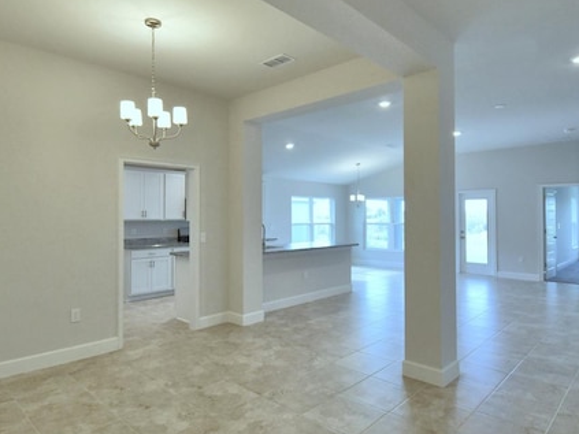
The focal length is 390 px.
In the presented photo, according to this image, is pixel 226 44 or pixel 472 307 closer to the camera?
pixel 226 44

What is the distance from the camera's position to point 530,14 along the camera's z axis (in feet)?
9.14

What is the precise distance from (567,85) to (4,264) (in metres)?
6.01

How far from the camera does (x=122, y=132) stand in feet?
13.5

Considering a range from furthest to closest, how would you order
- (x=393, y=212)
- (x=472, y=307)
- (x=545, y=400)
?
(x=393, y=212)
(x=472, y=307)
(x=545, y=400)

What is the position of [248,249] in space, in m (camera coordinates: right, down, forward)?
(-0.51, 0.41, 4.94)

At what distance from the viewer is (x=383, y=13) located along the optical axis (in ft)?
8.07

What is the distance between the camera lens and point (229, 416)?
2.66 metres

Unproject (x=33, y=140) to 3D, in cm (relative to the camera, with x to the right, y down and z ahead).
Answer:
(-229, -69, 359)

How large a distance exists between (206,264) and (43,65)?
264 cm

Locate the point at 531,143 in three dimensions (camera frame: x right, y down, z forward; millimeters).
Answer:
(4919, -1498, 7664)

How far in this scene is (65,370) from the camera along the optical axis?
3.58m

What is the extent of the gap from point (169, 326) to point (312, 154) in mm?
5052

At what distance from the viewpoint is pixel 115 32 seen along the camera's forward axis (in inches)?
126

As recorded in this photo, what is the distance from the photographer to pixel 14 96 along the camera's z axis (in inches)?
137

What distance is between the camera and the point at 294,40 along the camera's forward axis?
334 cm

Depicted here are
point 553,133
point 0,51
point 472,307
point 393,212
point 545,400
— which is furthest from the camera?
point 393,212

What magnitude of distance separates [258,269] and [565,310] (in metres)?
4.35

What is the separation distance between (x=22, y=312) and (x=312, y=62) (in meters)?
3.52

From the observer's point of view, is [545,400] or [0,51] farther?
[0,51]

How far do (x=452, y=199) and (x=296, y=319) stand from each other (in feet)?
8.99

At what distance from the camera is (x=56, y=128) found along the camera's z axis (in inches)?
147

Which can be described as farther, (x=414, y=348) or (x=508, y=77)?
(x=508, y=77)
